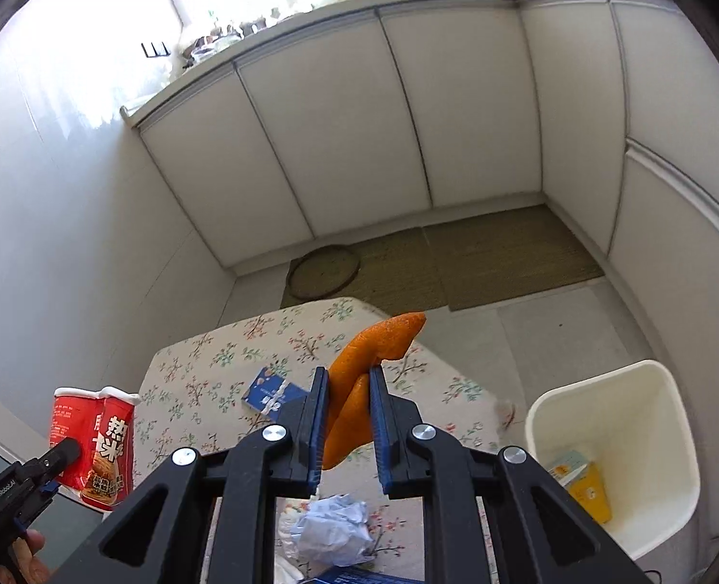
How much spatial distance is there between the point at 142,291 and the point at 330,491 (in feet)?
2.450

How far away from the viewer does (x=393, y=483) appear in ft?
0.199

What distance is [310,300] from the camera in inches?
35.94

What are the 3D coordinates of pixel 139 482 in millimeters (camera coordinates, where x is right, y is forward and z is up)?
(-355, 304, -306)

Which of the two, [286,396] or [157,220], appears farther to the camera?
[157,220]

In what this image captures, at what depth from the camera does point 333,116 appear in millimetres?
719

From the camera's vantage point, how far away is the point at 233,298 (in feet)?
3.527

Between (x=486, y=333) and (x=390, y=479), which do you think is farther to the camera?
(x=486, y=333)

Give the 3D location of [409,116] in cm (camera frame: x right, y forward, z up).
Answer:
(14.2, 71.7, 49.2)

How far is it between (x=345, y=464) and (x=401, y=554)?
0.394 feet

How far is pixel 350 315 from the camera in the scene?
44.2cm

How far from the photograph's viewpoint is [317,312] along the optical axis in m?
0.462

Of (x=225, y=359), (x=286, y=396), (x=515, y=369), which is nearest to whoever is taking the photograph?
(x=286, y=396)

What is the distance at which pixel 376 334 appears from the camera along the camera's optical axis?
11.1cm

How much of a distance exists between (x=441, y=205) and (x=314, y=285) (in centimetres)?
49.4

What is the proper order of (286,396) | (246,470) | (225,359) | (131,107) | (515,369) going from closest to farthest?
(246,470) → (286,396) → (225,359) → (515,369) → (131,107)

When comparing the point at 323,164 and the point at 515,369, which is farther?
the point at 323,164

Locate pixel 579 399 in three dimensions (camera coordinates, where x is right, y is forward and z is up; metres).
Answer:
(0.255, 0.255, -0.119)

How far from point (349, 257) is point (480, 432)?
0.801 m

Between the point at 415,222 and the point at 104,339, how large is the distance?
1.003 metres

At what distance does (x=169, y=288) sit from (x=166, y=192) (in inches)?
13.46

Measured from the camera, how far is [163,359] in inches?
19.91

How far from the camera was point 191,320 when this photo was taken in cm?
85.8
